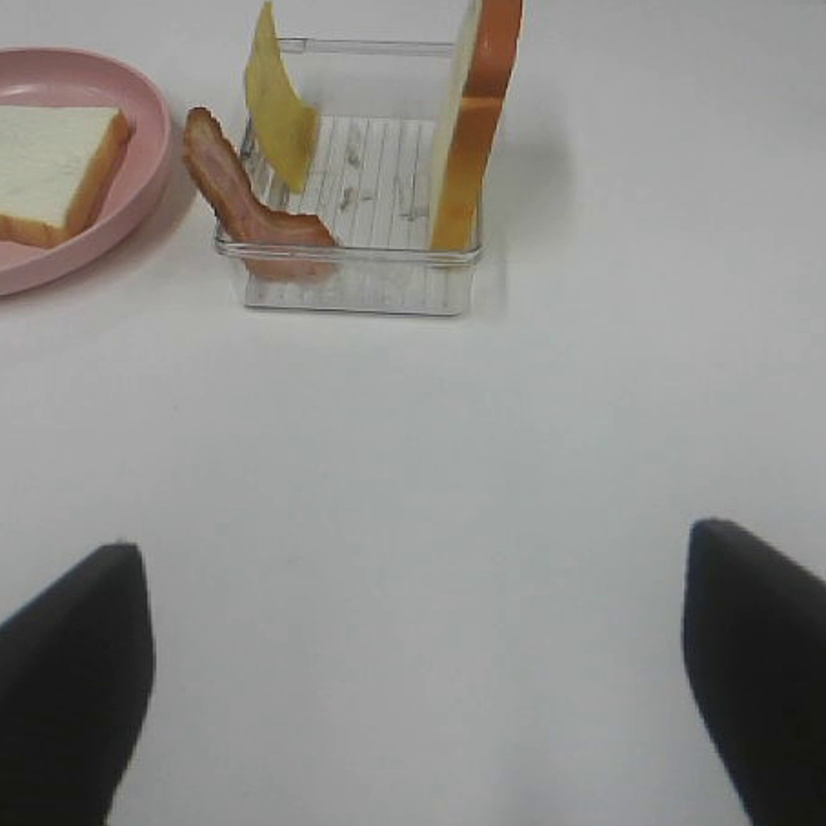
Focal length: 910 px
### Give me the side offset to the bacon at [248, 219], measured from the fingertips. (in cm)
For the bacon at [248, 219]: 7.1 centimetres to the left.

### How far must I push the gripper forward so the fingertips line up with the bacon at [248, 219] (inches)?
About 14.0 inches.

